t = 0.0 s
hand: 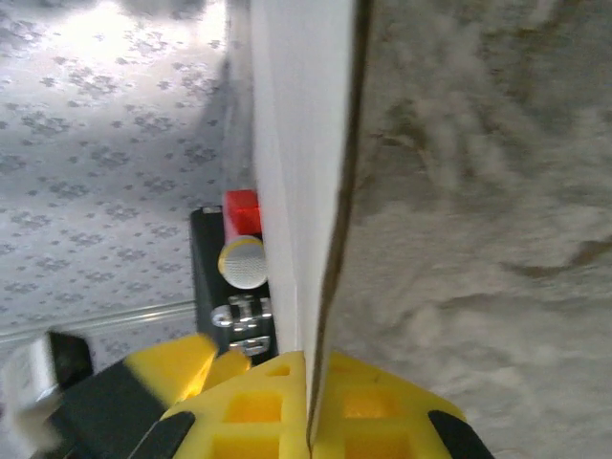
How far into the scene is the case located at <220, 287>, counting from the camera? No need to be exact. 15in
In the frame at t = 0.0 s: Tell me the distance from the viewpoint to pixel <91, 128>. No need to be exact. 20in
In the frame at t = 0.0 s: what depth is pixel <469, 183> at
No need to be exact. 5in
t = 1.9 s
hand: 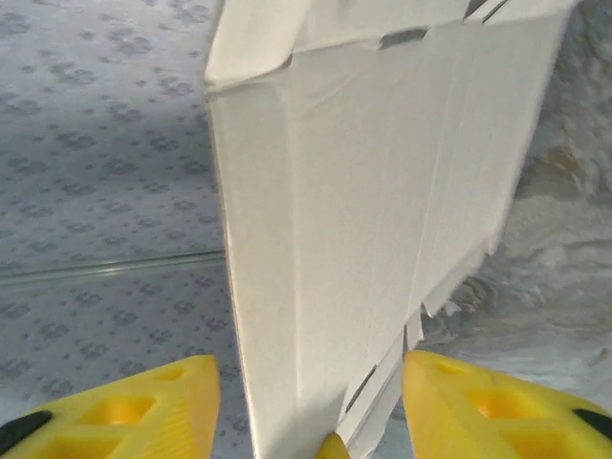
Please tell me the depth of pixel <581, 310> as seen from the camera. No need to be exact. 13in
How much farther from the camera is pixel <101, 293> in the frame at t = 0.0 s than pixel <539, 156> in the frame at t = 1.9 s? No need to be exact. 17in
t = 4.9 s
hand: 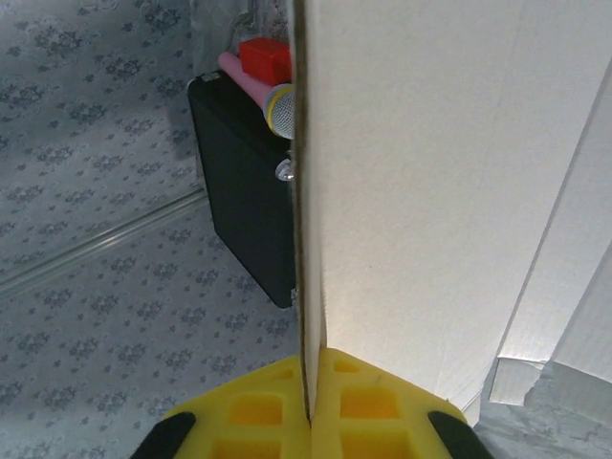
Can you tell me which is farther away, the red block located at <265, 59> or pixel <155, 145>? Pixel <155, 145>
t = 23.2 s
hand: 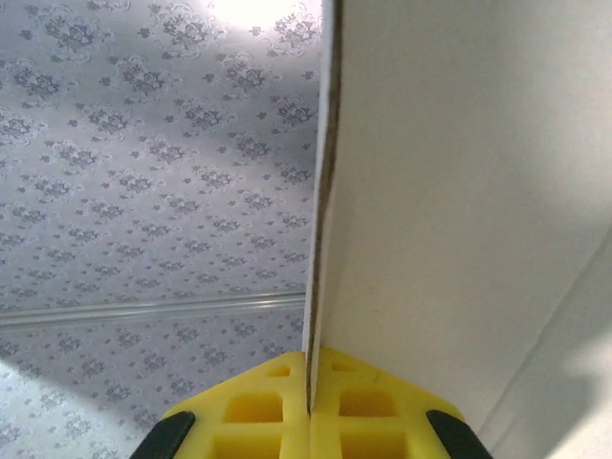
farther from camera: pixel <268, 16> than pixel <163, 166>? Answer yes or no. No
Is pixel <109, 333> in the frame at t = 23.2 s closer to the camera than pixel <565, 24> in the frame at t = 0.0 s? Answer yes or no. No
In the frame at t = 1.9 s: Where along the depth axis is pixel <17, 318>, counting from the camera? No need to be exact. 29in
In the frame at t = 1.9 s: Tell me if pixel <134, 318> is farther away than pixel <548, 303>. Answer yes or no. Yes
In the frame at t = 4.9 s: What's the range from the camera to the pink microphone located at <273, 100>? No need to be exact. 14in
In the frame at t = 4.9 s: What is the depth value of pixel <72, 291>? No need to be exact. 29in
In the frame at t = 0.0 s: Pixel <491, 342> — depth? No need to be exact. 5in
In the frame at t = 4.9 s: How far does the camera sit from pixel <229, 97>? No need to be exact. 17in
